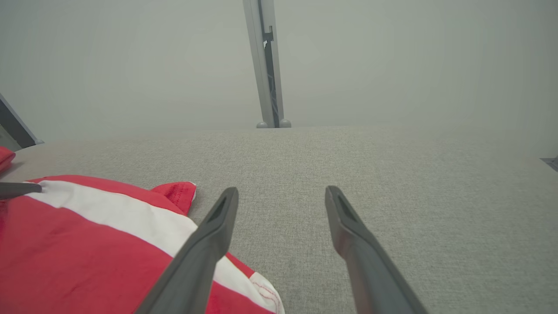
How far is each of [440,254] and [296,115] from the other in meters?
0.59

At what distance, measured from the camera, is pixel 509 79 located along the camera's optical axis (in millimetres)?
547

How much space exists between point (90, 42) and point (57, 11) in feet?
0.35

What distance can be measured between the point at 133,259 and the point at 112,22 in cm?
72.5

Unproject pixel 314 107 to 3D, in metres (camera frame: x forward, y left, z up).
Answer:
(0.668, -0.109, 0.212)

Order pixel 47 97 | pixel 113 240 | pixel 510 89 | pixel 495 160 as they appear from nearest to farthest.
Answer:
pixel 113 240
pixel 495 160
pixel 510 89
pixel 47 97

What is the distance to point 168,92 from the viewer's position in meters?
0.67

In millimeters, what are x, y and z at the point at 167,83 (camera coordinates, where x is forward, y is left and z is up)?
(654, 346, 281)

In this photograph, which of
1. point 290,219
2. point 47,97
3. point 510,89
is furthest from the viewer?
point 47,97

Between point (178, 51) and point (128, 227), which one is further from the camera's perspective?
point (178, 51)

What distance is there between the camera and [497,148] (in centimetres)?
27.9

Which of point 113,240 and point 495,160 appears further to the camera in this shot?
point 495,160

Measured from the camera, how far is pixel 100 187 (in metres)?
0.19

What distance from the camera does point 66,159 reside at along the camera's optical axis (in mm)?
366

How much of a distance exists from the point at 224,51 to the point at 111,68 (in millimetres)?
363

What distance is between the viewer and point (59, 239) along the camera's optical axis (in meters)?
0.15

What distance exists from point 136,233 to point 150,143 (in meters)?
0.28

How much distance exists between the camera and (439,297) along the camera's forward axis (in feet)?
0.49

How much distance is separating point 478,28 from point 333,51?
1.156 ft

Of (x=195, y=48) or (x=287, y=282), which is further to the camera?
(x=195, y=48)

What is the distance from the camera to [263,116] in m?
0.70

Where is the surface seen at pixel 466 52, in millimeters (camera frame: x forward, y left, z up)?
(527, -482, 316)

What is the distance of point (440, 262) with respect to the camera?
16.7cm
